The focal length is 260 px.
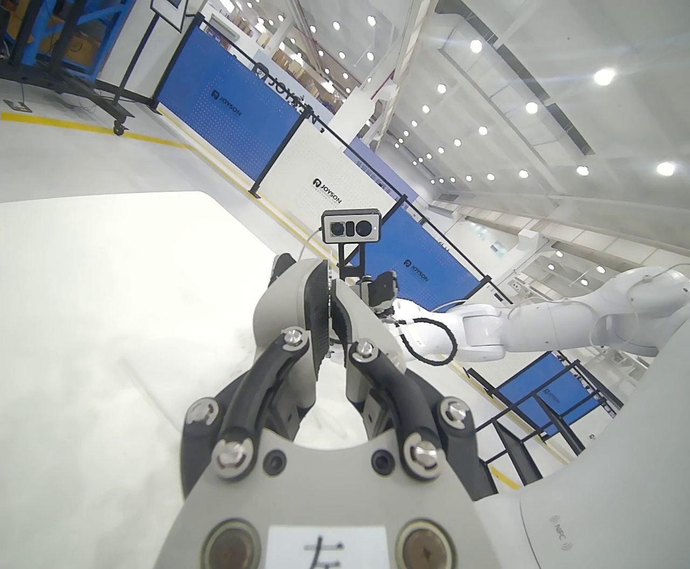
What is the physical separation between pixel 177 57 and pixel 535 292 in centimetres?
716.6

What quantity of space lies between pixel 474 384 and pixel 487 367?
44.7 centimetres

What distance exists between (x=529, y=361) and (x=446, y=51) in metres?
5.714

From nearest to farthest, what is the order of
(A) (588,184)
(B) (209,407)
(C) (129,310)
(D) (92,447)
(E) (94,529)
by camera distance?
(B) (209,407)
(E) (94,529)
(D) (92,447)
(C) (129,310)
(A) (588,184)

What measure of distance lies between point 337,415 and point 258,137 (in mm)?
3213

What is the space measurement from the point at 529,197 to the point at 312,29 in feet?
22.014

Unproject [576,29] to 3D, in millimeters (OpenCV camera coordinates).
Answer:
(3175, -3365, 2879)

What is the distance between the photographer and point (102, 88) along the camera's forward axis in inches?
86.97

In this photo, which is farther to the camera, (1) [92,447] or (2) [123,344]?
(2) [123,344]

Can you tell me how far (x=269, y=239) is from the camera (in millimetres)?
2541

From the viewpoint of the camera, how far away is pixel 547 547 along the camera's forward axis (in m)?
0.266

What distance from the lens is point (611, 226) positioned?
462.9 cm

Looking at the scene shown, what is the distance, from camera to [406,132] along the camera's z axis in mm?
6649

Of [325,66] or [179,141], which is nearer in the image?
[179,141]

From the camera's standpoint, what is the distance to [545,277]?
5784 mm

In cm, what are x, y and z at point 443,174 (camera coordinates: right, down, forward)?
(295.2, -299.2, 695.1)

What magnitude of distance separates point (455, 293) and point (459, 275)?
26.7 cm

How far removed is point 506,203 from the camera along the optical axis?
6.653m

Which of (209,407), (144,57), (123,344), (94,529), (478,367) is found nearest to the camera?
(209,407)

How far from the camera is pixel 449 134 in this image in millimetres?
6427

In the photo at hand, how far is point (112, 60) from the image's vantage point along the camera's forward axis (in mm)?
2146

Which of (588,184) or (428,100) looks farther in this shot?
(428,100)

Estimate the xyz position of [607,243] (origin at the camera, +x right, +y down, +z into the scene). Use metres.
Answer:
(5.236, -0.792, 4.628)
